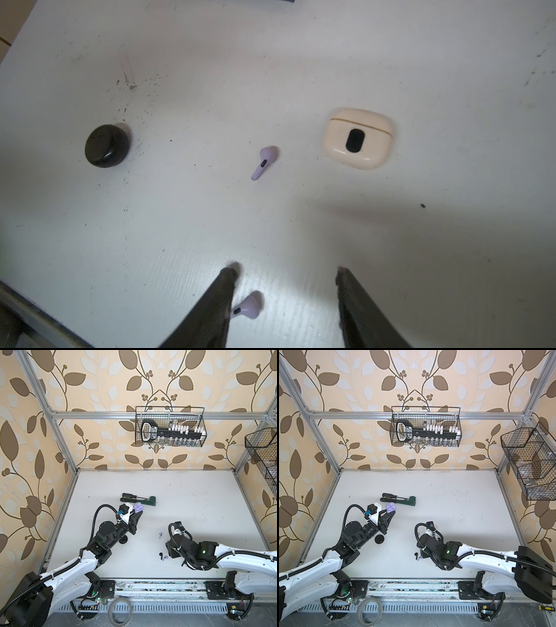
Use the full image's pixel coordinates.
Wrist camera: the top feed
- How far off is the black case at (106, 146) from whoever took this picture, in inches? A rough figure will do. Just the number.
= 9
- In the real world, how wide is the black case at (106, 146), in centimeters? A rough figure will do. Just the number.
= 5
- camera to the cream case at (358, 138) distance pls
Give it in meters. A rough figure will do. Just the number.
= 0.16
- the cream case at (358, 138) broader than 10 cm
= No
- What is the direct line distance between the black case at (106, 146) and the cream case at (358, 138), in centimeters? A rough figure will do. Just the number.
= 27
